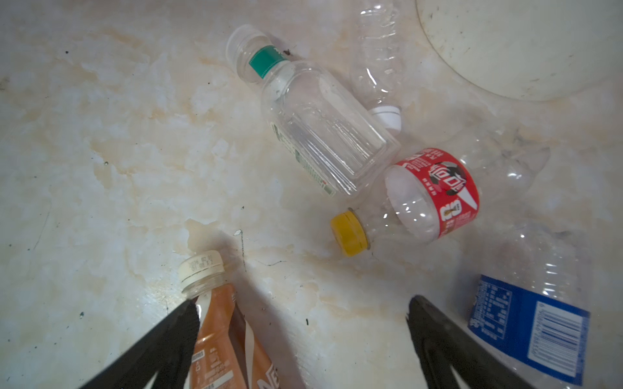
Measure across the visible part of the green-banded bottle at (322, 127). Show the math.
Actual size ≈ 16.1 cm
Edges: (230, 36), (375, 179)
Size in pixels = √((375 − 230)² + (179 − 36)²) = 204 px
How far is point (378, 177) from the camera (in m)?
0.16
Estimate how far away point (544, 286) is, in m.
0.14
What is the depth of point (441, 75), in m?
0.23
